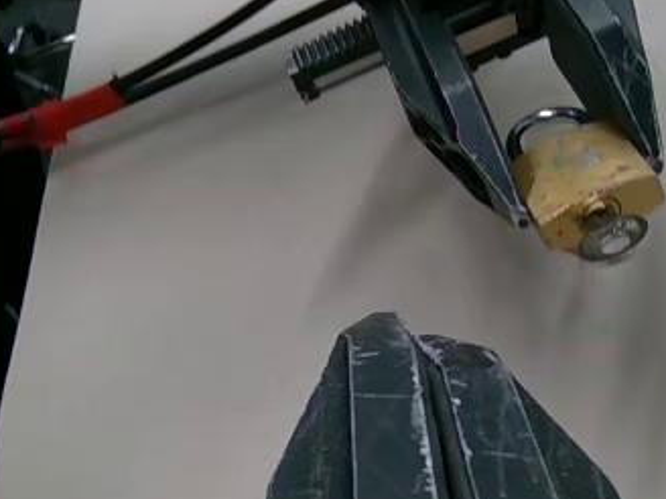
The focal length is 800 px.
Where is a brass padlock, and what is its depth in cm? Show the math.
Location: (589, 189)
Edges: (530, 208), (643, 157)
Size in the image = √((643 − 530)² + (208 − 157)²) = 124 px
Real size ≈ 2.4 cm
Distance from the camera = focal length × real size ÷ size in the image = 800 × 2.4 ÷ 124 = 15.5 cm
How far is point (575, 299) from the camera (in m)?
0.208
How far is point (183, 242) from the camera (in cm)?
26.2
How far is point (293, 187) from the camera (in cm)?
26.1
